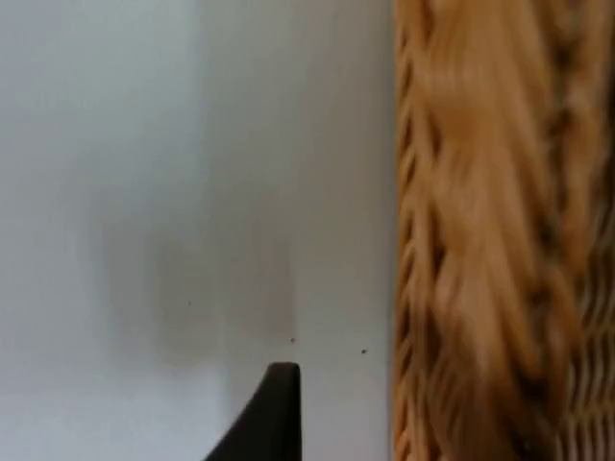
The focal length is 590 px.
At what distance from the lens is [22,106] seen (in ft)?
0.38

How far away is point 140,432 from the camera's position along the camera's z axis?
13.8 centimetres

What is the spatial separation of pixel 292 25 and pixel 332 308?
0.07 metres

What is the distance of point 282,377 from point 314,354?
1.9 cm

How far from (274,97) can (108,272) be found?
2.12 inches

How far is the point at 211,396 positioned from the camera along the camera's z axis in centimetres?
14.4

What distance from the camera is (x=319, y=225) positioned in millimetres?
147

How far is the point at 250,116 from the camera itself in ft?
0.44

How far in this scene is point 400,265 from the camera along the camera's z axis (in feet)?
0.48

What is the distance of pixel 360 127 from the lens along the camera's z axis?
0.15 metres

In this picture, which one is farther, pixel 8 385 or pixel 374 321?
pixel 374 321

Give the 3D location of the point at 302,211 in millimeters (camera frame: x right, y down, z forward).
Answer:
(-2, -7, 145)

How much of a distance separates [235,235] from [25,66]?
55 mm

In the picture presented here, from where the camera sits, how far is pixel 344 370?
15.8cm

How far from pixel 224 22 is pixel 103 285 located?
0.205 ft

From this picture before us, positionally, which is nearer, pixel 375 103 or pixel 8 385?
pixel 8 385

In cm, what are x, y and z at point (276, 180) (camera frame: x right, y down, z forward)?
(-0.8, -1.5, 14.0)

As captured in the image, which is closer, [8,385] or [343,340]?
[8,385]

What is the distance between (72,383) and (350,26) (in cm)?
10.3

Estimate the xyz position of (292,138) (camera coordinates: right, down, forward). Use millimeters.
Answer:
(-4, -24, 140)

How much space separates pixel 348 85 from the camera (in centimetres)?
14.3
